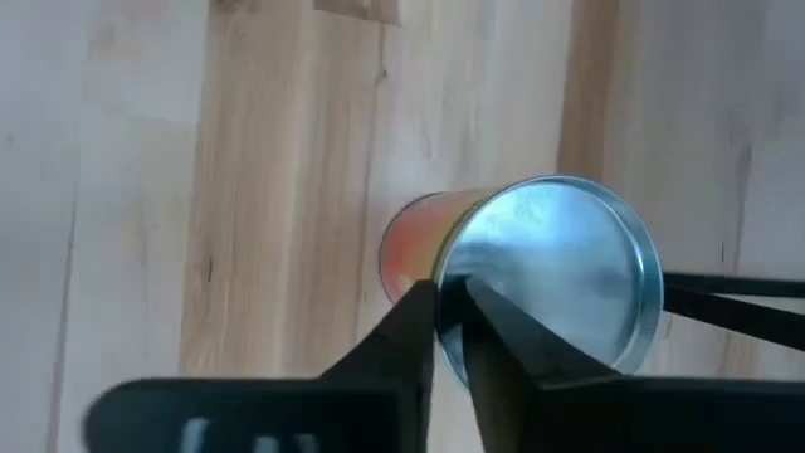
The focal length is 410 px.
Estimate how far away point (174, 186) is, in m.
0.16
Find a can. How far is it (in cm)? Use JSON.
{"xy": [544, 234], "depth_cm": 11.9}
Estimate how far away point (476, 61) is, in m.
0.19
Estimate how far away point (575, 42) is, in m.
0.20
